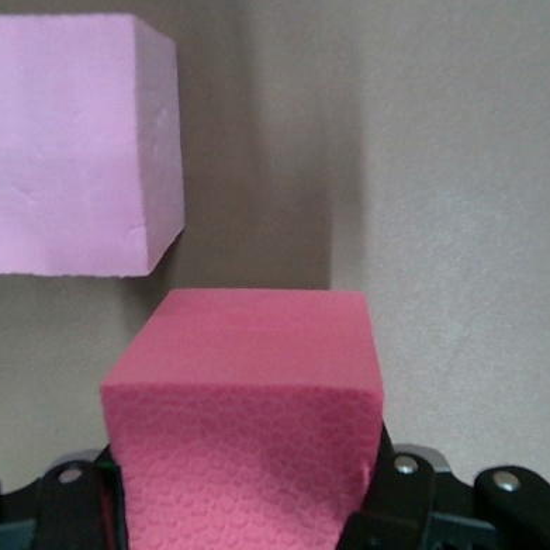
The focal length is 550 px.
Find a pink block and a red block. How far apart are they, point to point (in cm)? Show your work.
Pink block: pixel (26, 142), depth ≈ 13.1 cm
Red block: pixel (245, 418), depth ≈ 11.5 cm
Offset in the image plane ≈ 8.2 cm
Depth offset = 13.1 − 11.5 = 1.6 cm
Straight-line distance = √(offset in the image plane² + depth offset²) = √(8.2² + 1.6²) = 8.4 cm
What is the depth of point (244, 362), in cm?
12.4
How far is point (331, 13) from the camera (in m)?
0.179
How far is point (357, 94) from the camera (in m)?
0.184
